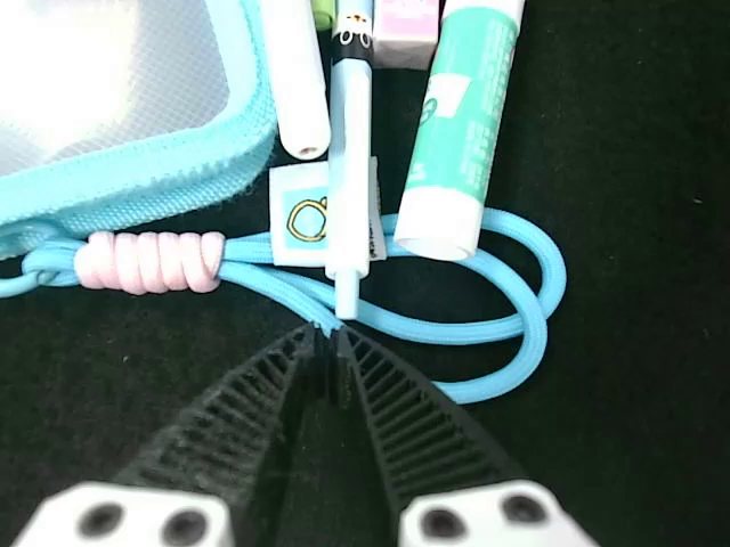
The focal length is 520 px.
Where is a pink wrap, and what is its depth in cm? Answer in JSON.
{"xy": [147, 263], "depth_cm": 13.0}
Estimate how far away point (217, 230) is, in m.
0.14
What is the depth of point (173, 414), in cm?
13.9
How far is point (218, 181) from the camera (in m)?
0.14
